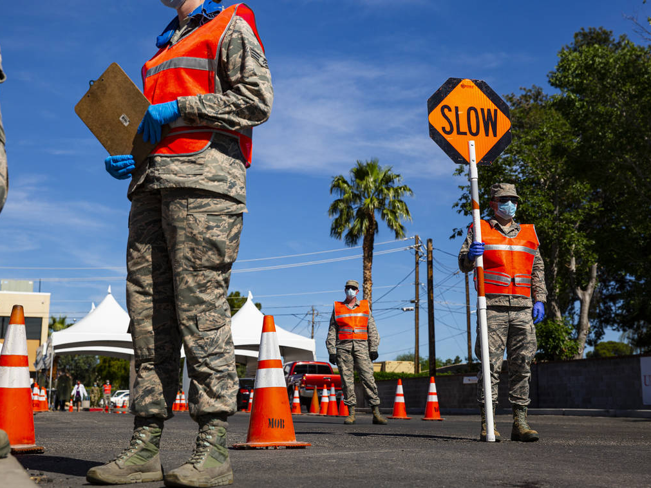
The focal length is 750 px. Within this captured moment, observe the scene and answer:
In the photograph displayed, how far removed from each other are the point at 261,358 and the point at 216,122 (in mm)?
2737

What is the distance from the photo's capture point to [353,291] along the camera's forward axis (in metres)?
12.5

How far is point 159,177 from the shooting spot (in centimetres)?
345

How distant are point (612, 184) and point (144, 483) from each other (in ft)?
78.2

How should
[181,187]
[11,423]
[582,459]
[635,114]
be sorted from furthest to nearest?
[635,114] → [11,423] → [582,459] → [181,187]

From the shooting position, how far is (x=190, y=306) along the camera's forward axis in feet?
11.1

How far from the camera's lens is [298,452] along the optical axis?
16.4 ft

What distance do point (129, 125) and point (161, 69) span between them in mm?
338

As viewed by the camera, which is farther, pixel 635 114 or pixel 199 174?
pixel 635 114

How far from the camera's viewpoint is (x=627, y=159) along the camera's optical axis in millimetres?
22662

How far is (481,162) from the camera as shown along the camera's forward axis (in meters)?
6.88

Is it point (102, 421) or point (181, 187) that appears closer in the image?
point (181, 187)

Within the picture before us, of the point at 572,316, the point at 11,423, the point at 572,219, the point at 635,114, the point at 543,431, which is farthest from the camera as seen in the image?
the point at 572,316

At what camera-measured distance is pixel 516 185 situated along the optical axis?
91.8 ft

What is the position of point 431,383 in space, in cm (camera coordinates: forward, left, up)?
(1414, -201, -263)

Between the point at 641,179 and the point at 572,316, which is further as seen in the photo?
the point at 572,316

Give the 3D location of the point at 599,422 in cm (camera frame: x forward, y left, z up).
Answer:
(1263, -464, -302)

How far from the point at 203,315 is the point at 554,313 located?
2823 cm

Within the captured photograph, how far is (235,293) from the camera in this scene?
2497 inches

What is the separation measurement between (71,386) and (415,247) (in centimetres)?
4126

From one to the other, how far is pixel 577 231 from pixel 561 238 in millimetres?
2611

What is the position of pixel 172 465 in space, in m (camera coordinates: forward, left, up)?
(4.02, 0.81, -1.18)

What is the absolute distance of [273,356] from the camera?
5.73m
